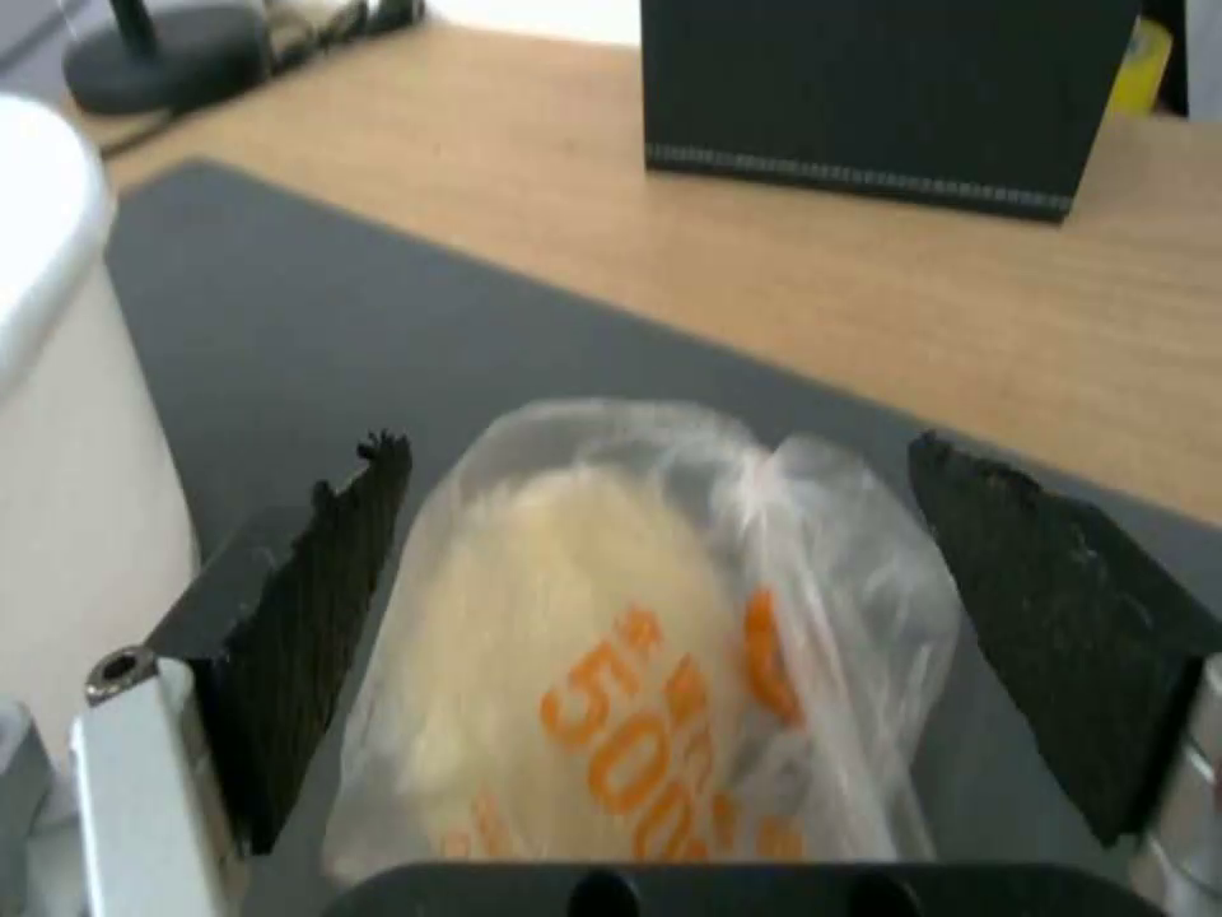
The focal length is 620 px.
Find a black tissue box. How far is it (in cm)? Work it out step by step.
Pixel: (878, 91)
Endpoints: (643, 112), (1105, 112)
Apparent span = 1105 − 643 = 462 px
True span ≈ 19.9 cm
Distance from the camera = focal length × true span / apparent span = 620 × 19.9 / 462 = 26.7 cm
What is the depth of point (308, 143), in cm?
39.3
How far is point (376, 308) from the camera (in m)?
0.27
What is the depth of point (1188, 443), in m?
0.20
